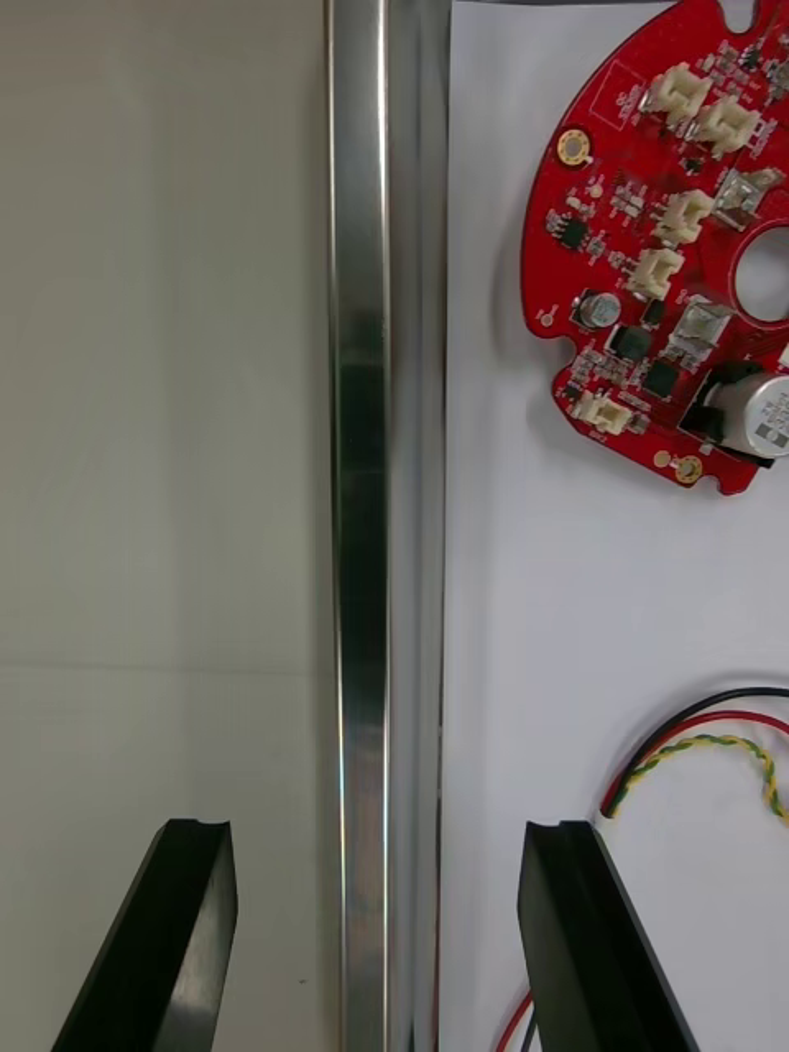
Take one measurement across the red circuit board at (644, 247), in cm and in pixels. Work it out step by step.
Physical size ≈ 4.6 cm
Edge pixels: (523, 247), (747, 247)
Apparent size = 747 - 523 = 224 px
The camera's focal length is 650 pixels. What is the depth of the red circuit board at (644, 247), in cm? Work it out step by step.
Distance from the camera = focal length · physical size / apparent size = 650 · 4.6 / 224 = 13.3 cm
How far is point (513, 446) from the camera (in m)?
0.15
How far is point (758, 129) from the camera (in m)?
0.12
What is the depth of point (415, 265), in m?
0.13
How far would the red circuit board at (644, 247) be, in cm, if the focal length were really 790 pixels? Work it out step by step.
Distance from the camera = focal length · physical size / apparent size = 790 · 4.6 / 224 = 16.2 cm
